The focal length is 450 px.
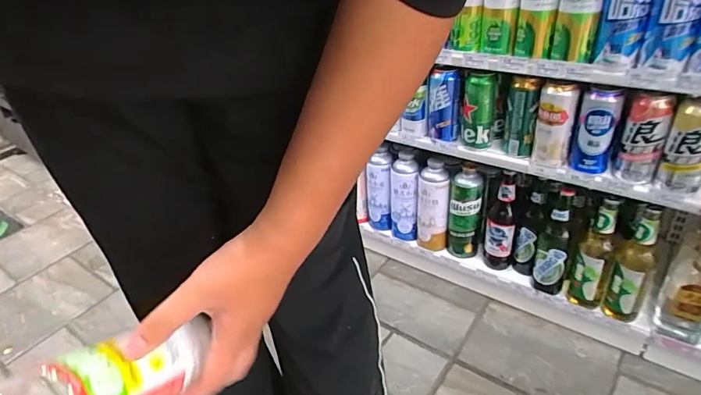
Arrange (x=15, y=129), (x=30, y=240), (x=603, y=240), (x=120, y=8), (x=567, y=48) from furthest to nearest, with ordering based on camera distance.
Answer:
1. (x=15, y=129)
2. (x=30, y=240)
3. (x=603, y=240)
4. (x=567, y=48)
5. (x=120, y=8)

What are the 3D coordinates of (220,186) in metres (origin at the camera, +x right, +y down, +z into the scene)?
(-0.138, -0.011, 0.471)

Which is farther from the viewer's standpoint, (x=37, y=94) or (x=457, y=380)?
(x=457, y=380)

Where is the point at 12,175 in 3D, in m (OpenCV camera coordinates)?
(-1.494, -0.098, 1.971)

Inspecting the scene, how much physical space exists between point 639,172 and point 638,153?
0.125 ft

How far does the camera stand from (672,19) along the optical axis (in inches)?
24.39

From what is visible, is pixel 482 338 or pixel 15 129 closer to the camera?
pixel 482 338

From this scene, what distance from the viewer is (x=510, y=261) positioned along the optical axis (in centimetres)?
108.7

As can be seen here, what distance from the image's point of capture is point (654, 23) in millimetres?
666

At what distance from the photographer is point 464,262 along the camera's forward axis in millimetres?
1123

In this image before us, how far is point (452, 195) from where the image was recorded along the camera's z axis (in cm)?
105.5

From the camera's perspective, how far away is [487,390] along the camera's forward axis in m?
0.93

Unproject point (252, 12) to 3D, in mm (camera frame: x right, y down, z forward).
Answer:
(-81, -153, 369)

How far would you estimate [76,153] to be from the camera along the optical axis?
1.372 ft

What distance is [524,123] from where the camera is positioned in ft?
2.88

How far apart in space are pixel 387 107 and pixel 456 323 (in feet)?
2.94

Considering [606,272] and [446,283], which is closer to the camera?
[606,272]

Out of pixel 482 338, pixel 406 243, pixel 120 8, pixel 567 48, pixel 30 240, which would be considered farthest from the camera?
pixel 30 240

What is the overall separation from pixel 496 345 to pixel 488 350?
0.03m

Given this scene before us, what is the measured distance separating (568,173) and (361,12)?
2.298ft

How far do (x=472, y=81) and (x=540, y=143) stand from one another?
18.3cm

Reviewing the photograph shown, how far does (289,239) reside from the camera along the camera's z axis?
338 mm

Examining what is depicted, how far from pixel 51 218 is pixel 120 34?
1.56 m
